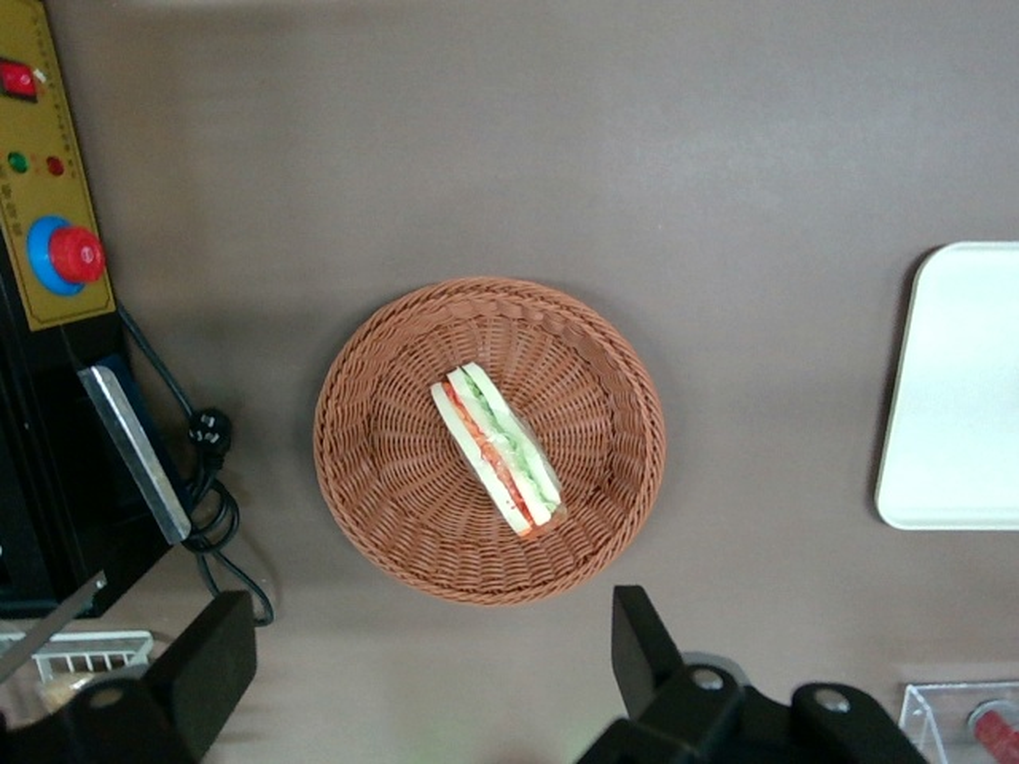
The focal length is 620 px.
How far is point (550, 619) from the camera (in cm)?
62.6
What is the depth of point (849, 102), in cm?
48.5
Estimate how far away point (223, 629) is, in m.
0.126
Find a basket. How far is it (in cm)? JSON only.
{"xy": [382, 478], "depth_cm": 56.9}
